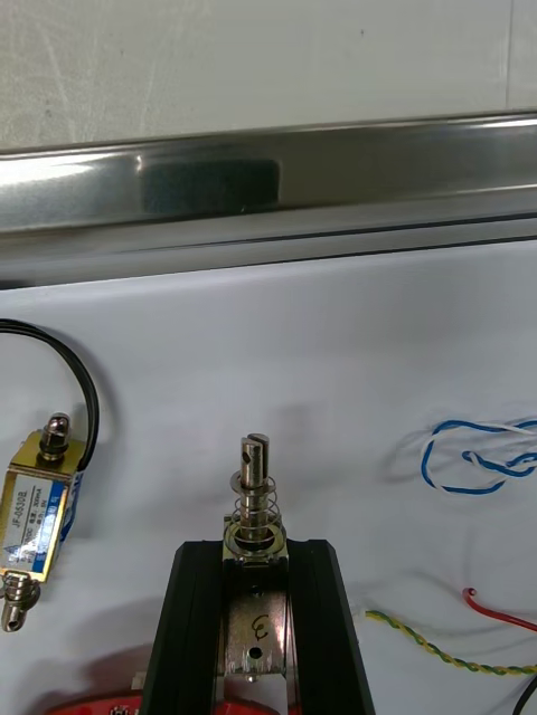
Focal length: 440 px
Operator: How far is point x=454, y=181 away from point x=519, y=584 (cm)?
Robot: About 13 cm.
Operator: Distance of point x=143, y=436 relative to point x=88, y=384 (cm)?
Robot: About 2 cm.
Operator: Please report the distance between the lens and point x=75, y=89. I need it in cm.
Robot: About 9 cm.
